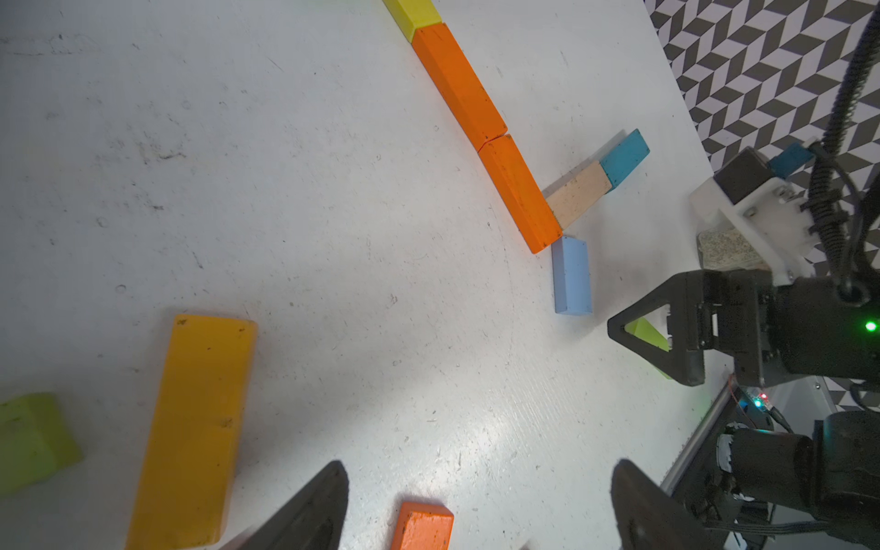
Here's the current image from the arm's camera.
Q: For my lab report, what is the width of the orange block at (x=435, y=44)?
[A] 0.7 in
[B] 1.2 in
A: B
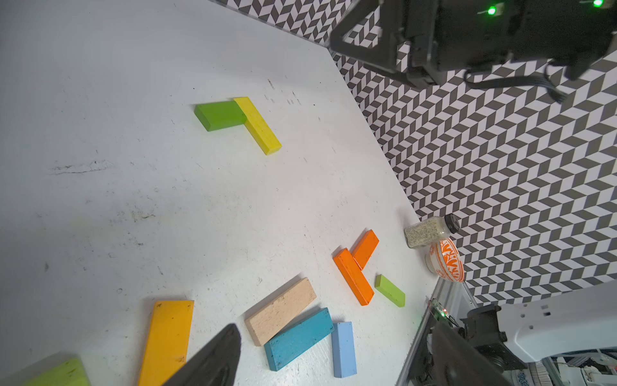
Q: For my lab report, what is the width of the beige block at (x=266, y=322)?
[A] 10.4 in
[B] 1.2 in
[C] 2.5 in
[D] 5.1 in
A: B
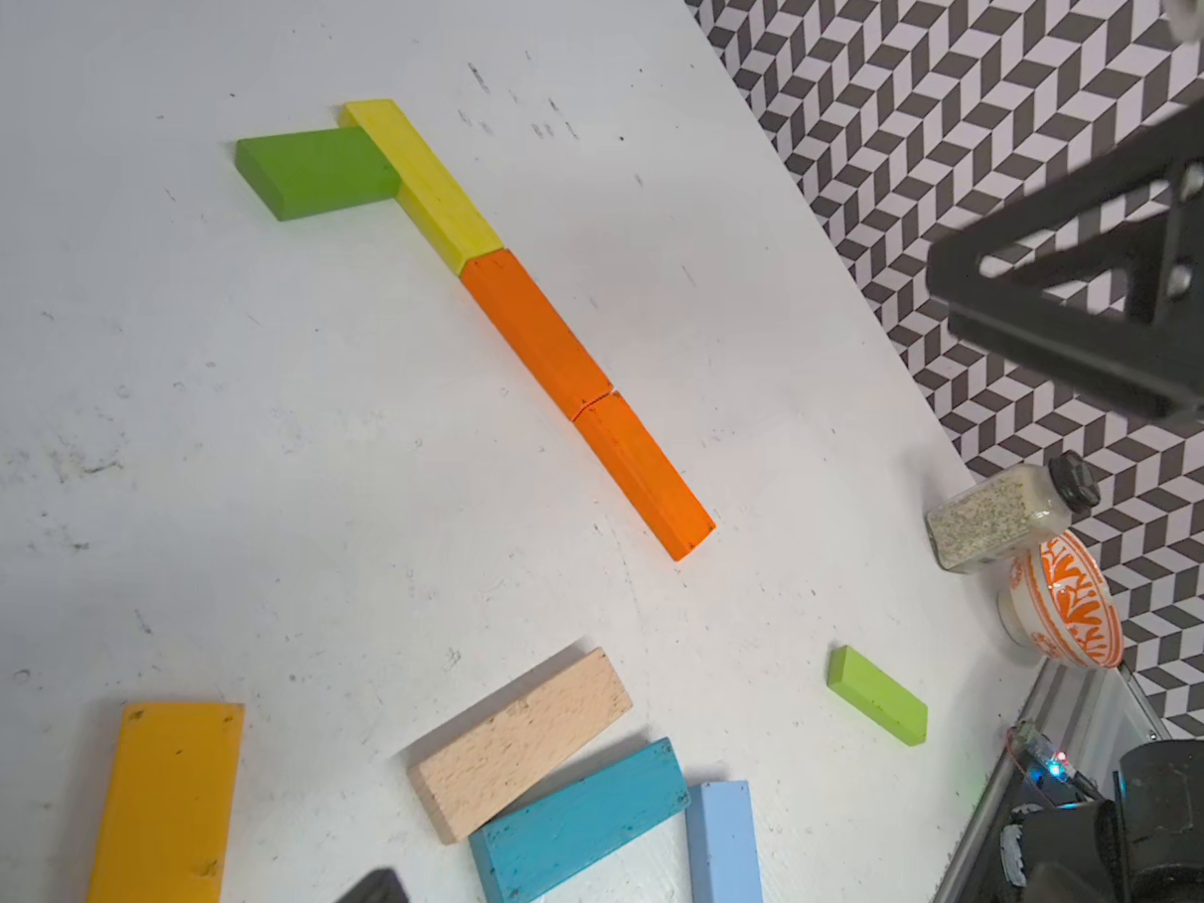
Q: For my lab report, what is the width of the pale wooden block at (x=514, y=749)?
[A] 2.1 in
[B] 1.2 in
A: B
